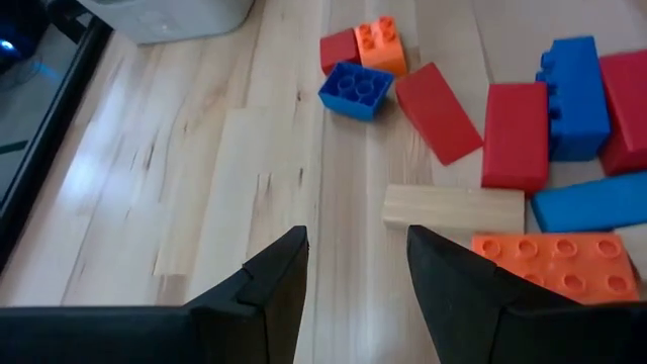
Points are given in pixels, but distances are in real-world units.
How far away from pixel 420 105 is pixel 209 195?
0.177m

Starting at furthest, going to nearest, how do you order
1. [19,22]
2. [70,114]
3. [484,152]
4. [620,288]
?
[19,22]
[70,114]
[484,152]
[620,288]

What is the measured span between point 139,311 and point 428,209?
17.2 centimetres

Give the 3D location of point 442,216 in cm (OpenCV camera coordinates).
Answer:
(6.5, 1.8, 18.4)

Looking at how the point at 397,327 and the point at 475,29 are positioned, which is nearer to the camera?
the point at 397,327

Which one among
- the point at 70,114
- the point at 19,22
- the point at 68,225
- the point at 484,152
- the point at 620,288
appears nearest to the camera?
the point at 620,288

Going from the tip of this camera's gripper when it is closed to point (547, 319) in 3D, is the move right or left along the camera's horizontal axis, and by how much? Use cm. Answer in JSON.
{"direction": "right", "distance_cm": 2.2}

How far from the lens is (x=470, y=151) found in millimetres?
209

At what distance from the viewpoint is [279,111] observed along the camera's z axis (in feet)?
0.925

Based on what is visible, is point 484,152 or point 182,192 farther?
point 182,192

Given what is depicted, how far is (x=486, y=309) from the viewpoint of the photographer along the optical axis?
0.203ft

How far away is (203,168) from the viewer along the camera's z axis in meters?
0.283

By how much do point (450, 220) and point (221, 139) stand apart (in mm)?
205

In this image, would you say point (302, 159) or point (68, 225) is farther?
point (68, 225)

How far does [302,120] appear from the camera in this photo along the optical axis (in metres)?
0.269

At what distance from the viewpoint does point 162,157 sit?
1.007ft

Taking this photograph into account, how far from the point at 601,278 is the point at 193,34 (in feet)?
1.344

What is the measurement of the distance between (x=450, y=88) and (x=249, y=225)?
17.0 cm

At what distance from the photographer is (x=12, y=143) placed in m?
2.158

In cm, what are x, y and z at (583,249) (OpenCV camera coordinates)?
(12.0, 3.0, 15.1)

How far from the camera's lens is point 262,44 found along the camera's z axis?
1.075 feet

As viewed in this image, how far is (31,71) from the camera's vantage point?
8.315 feet

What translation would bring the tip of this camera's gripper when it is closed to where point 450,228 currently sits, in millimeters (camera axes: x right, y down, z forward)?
(58, 5, 71)

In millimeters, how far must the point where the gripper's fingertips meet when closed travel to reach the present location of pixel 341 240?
107

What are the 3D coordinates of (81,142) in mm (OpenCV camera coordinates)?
(-275, -48, 363)

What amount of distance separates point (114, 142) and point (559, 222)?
15.35 inches

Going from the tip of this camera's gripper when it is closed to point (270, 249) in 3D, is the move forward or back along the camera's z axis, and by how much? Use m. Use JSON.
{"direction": "back", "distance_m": 0.023}
